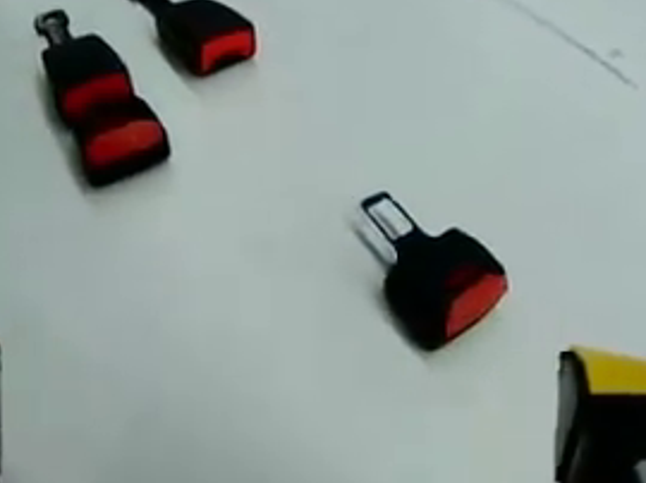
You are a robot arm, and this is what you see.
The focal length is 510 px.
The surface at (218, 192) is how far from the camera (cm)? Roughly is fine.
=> About 28 cm.
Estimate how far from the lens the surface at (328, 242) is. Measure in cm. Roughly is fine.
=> It's 27 cm away.
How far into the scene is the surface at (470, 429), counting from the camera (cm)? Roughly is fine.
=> The depth is 22 cm.
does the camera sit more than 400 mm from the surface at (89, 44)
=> No.
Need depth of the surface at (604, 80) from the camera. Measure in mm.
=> The camera is 412 mm from the surface at (604, 80).
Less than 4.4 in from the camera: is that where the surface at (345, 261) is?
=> No.
